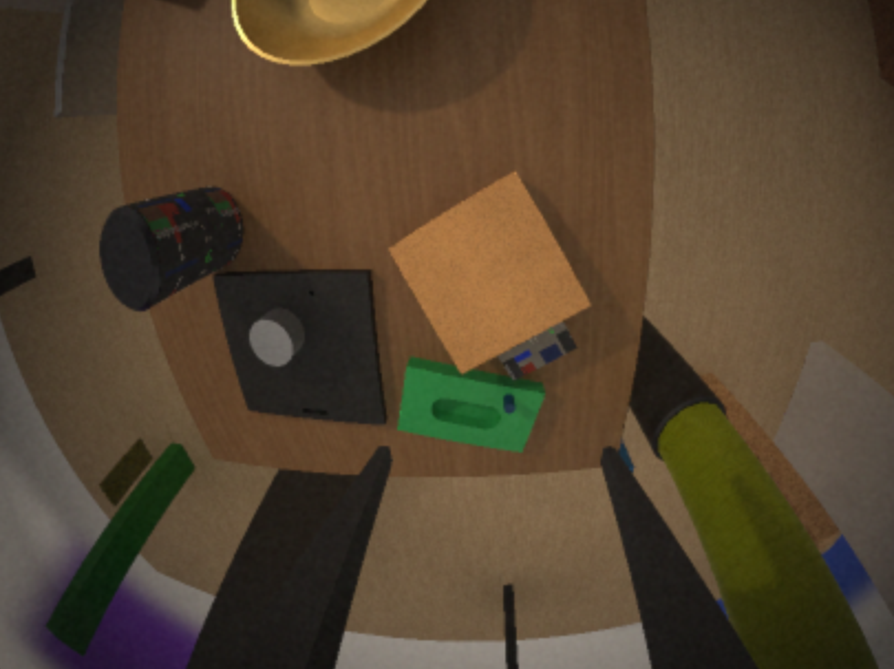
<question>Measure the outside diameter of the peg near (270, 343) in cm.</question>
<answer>4.2</answer>
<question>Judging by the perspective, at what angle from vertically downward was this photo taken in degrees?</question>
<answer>26</answer>
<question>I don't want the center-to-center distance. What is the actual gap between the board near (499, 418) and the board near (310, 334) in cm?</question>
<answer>1.3</answer>
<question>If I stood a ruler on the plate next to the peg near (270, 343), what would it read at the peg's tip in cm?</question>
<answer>2.4</answer>
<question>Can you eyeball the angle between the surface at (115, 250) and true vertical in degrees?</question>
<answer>90</answer>
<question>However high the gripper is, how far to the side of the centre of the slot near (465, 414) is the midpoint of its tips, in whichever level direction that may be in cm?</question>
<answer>12.3</answer>
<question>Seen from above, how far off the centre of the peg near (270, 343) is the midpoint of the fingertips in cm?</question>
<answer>18.2</answer>
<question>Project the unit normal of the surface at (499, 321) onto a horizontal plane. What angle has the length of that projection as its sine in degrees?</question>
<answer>15</answer>
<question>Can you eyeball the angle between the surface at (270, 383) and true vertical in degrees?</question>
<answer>90</answer>
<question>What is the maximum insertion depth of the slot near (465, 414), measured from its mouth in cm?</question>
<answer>1.4</answer>
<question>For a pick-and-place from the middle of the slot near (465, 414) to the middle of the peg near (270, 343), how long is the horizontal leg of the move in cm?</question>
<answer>17.6</answer>
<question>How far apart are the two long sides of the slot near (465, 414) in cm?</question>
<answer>2.6</answer>
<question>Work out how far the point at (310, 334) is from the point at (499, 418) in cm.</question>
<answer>18.1</answer>
